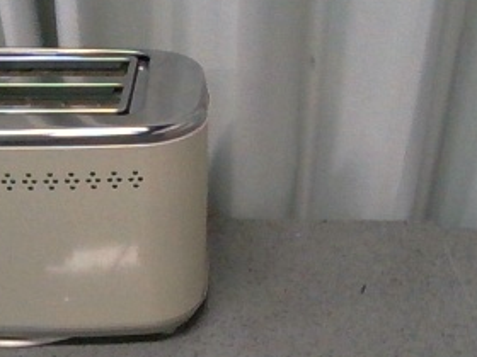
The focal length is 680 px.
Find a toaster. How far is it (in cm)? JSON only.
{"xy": [31, 192], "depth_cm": 42.8}
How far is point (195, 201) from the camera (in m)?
0.459
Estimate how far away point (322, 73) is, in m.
0.635
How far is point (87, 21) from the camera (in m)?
0.596
